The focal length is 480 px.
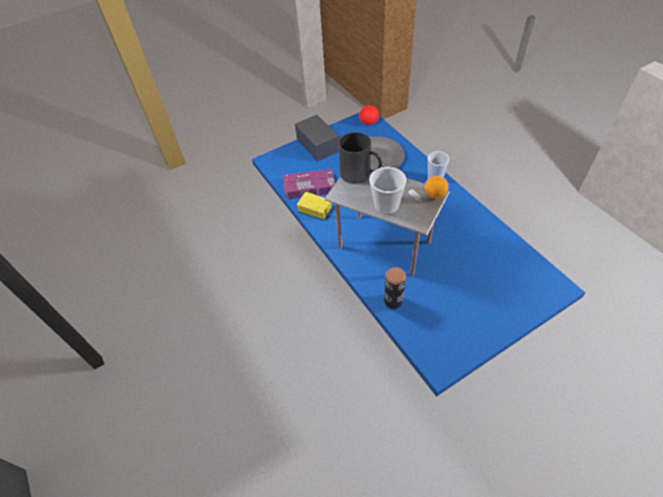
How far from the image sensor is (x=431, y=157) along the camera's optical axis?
5.222 ft

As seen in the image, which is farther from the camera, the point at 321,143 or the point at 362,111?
the point at 362,111

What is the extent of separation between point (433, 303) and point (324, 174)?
1.946 ft

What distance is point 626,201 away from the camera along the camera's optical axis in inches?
100.11

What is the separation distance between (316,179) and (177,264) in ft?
4.321

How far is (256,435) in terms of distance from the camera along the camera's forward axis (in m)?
2.034

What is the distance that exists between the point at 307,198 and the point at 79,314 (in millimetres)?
1592

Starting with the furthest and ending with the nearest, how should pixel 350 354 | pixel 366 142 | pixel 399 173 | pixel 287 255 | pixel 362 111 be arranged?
pixel 287 255, pixel 350 354, pixel 362 111, pixel 366 142, pixel 399 173

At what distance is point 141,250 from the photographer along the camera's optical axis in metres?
2.702

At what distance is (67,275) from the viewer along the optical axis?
8.585 feet

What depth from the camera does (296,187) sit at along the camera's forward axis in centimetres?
160.5

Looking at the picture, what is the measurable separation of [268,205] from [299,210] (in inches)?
52.17

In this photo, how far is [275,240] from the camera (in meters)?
2.692

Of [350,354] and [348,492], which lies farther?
[350,354]

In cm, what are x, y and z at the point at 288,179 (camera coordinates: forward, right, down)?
(163.2, -14.7, -23.5)

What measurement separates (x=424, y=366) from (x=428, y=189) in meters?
0.459

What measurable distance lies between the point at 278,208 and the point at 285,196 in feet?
4.089

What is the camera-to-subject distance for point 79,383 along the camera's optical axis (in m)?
2.224

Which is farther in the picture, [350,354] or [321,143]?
[350,354]

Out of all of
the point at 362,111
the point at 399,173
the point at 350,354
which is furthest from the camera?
the point at 350,354

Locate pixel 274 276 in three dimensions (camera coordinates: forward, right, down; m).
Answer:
(2.538, -0.306, 0.151)

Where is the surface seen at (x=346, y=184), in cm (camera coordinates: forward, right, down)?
(134.0, 4.2, -17.9)

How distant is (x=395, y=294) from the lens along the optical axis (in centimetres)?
127.4
